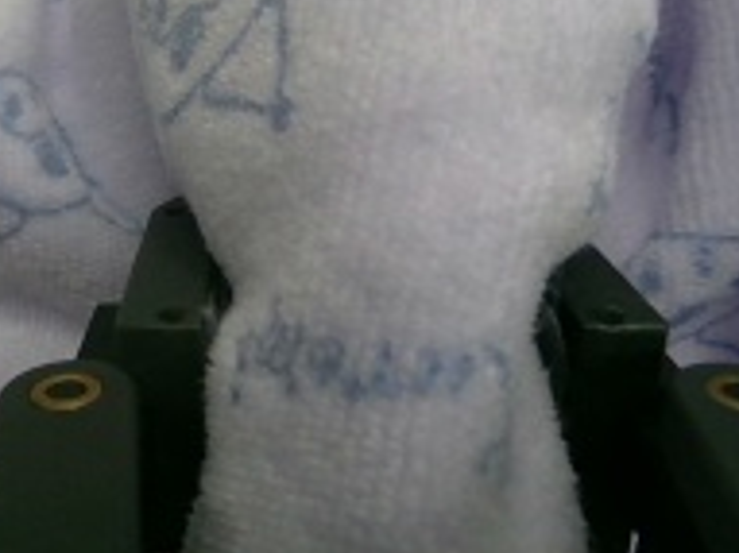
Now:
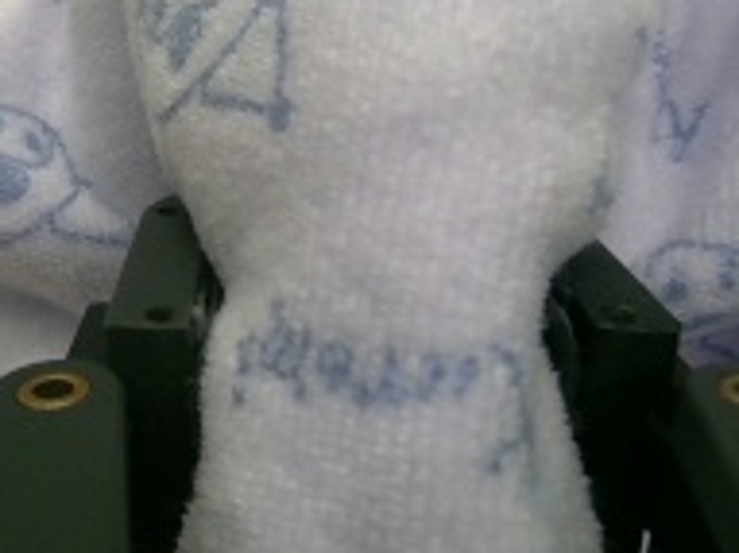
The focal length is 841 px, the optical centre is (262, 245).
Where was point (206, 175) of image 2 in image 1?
moved
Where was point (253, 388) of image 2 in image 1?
moved
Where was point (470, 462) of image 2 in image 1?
moved
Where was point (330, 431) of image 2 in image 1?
moved
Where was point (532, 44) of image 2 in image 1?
moved
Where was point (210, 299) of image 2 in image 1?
moved
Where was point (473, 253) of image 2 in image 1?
moved
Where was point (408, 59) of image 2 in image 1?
moved
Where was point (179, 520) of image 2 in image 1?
moved
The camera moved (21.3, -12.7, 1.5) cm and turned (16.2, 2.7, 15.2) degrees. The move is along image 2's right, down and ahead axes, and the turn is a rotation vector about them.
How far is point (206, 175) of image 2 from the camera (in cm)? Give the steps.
In image 1: it moved, so can't triangulate
Estimated depth ≈ 8.6 cm
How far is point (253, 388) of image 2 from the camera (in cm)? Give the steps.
In image 1: it moved, so can't triangulate
Estimated depth ≈ 7.8 cm
